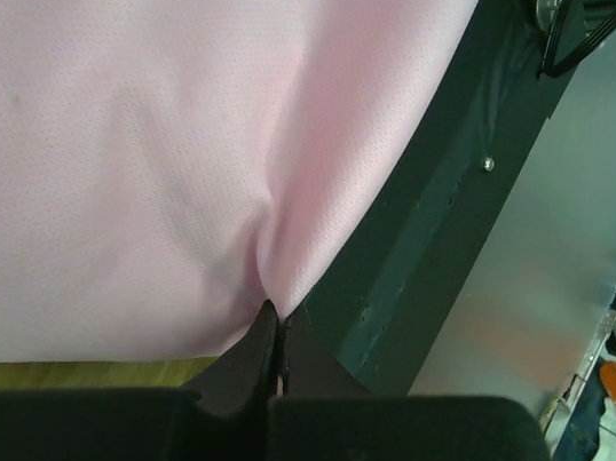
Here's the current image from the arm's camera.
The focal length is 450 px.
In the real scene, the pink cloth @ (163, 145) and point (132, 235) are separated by 1.1 inches, point to point.
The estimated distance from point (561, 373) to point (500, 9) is 17.0 inches.
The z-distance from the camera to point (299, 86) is 5.9 inches.
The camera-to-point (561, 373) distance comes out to 20.1 inches.
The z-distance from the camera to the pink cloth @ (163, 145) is 5.2 inches.
